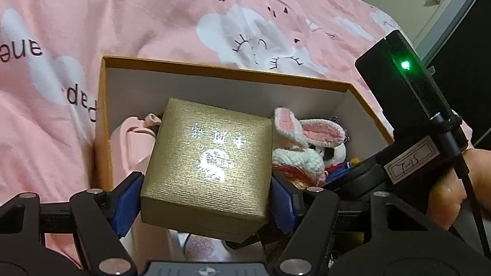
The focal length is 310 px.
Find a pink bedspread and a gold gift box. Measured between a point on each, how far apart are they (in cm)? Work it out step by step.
Pink bedspread: pixel (2, 2), depth ≈ 23.9 cm
Gold gift box: pixel (205, 184), depth ≈ 12.2 cm
Gap across the image ≈ 23.8 cm
Depth gap = 23.9 - 12.2 = 11.7 cm
Total distance = √(gap across the image² + depth gap²) = √(23.8² + 11.7²) = 26.5 cm
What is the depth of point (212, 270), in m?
0.060
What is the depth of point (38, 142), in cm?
22.3
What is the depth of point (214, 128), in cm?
13.9
